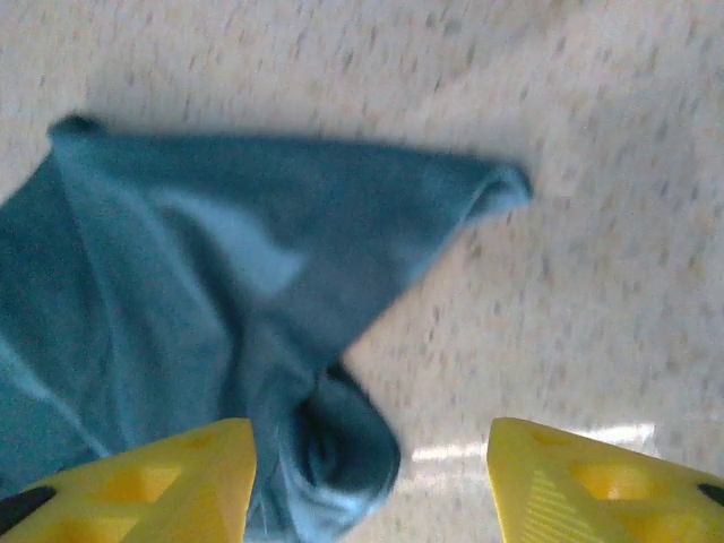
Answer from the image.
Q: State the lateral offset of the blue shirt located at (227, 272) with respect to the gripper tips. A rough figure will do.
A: Left by 56 mm.
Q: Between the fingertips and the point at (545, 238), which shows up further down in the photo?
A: The fingertips.
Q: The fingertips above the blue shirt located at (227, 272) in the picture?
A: No.
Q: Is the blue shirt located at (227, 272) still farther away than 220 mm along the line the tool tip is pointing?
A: No.
